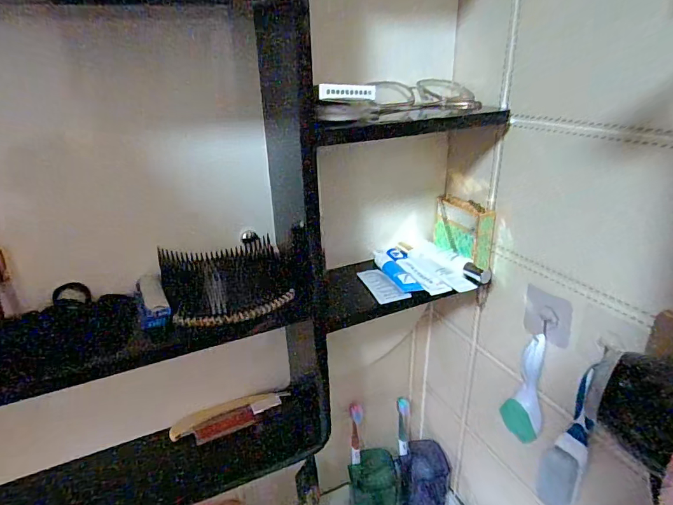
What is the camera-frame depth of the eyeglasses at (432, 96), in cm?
49.7
